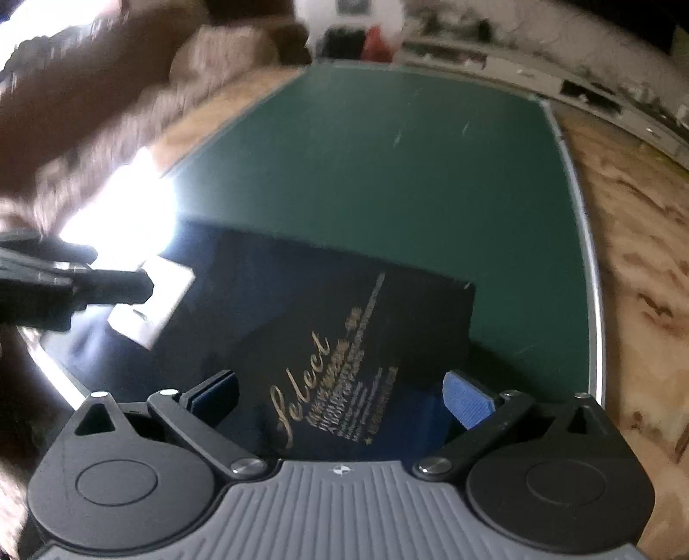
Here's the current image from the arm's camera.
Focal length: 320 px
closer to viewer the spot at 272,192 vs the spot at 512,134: spot at 272,192
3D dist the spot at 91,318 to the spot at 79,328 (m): 0.014
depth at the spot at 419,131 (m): 0.412
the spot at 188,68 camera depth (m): 1.038
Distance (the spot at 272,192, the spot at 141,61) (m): 1.426
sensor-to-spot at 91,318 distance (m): 0.195
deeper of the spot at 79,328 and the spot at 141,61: spot at 141,61
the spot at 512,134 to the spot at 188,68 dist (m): 1.362
